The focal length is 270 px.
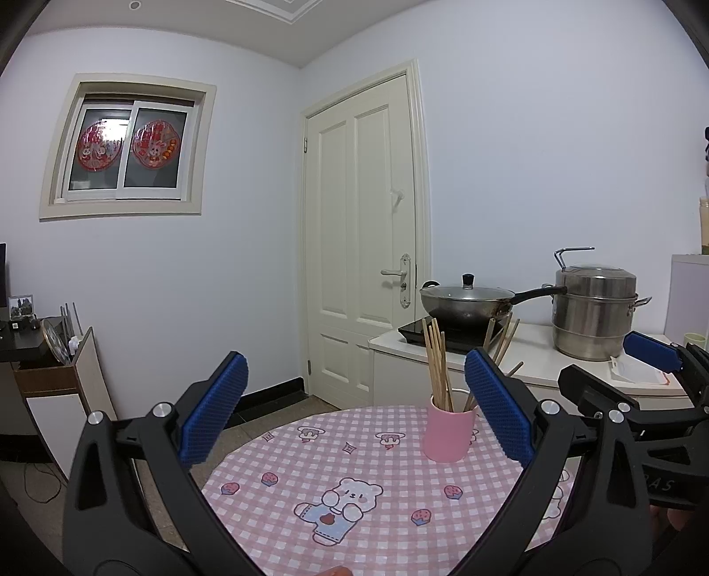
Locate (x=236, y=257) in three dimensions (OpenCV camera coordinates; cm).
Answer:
(-72.8, -9.5, 155.0)

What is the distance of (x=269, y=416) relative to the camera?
1.540 m

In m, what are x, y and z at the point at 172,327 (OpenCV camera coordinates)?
(-1.026, 0.303, 1.258)

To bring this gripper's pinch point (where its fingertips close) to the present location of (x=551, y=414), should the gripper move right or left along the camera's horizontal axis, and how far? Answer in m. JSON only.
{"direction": "right", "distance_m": 0.061}

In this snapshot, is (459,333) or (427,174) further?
(427,174)

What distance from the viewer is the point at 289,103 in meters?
1.727

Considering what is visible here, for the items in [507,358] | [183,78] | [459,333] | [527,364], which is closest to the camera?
[527,364]

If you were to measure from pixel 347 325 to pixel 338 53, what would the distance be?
187.4cm

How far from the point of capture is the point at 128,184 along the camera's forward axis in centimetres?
108.2

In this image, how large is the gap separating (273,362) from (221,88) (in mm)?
1895

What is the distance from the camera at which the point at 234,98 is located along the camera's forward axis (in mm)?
1416

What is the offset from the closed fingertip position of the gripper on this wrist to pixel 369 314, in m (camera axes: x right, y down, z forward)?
(0.070, 0.184, 1.327)

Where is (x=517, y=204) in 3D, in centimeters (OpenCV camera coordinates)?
(62.6, -27.0, 91.1)

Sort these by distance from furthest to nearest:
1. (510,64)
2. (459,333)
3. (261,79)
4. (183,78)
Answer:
(261,79)
(183,78)
(510,64)
(459,333)

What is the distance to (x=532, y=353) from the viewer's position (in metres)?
0.623

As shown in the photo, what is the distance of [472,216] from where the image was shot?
3.431 ft

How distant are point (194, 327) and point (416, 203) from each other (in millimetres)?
1369

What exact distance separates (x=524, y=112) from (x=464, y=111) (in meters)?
0.280

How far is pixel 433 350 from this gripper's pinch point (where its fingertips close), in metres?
0.353

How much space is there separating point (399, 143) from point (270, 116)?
101.1 centimetres

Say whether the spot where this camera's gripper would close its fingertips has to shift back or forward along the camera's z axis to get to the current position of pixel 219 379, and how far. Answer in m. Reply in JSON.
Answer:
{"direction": "back", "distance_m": 0.043}

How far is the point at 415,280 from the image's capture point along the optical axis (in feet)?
4.082

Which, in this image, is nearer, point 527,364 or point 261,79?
point 527,364

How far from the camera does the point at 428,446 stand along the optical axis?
378mm

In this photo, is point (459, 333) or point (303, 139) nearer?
point (459, 333)

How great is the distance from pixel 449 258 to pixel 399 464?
91.5 cm

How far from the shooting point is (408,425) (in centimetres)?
47.6
